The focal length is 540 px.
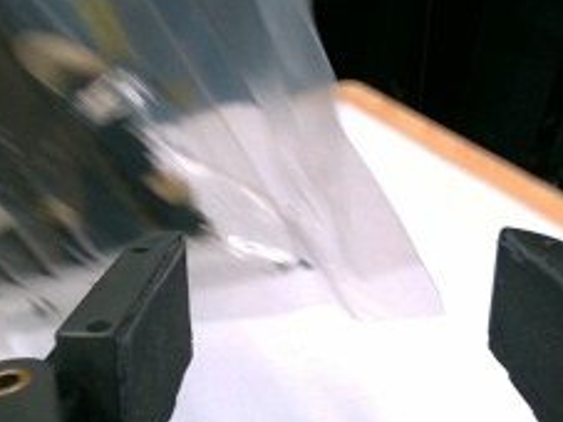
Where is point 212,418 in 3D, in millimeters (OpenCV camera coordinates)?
(-38, 115, 295)

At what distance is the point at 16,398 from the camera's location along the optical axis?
0.200 ft

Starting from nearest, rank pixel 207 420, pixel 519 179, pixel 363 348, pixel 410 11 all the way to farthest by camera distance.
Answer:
pixel 207 420
pixel 363 348
pixel 519 179
pixel 410 11

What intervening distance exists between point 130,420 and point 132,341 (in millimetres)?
10

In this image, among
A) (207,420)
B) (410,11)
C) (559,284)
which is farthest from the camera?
(410,11)

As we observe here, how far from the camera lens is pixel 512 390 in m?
0.311

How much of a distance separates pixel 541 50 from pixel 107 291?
63.16 inches

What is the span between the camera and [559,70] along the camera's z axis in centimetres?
145.0

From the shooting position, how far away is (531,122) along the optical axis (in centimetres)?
156.4

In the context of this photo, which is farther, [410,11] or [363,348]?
[410,11]

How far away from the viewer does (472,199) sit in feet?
1.533

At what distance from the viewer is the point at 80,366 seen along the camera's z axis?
0.067 m

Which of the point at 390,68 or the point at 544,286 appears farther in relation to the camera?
the point at 390,68

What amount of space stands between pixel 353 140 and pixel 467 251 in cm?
18.6

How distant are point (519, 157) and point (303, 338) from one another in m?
1.504

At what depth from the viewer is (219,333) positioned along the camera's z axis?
1.128 ft

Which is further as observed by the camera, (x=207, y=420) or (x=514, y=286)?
(x=207, y=420)

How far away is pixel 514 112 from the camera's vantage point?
1.573 meters

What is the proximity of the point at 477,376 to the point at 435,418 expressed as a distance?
43mm

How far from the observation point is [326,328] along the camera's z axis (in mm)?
348

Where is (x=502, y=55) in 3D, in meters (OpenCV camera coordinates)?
(0.615, -0.431, 1.497)

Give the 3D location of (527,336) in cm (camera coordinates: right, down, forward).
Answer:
(4.1, 2.1, 8.9)

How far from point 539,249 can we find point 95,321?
0.233 feet
